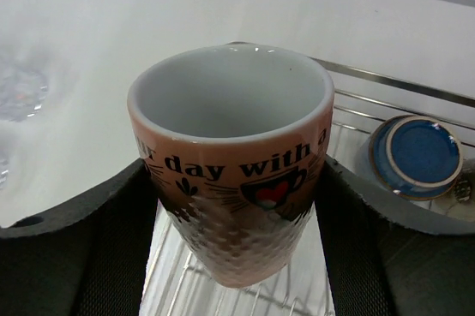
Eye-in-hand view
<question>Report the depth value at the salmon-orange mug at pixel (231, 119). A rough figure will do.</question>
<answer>6 inches</answer>
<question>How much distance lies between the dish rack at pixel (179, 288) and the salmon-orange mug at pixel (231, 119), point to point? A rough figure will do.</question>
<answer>10 inches</answer>
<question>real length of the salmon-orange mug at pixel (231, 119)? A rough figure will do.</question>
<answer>4 inches</answer>
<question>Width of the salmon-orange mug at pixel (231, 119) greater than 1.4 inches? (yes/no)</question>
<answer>Yes</answer>
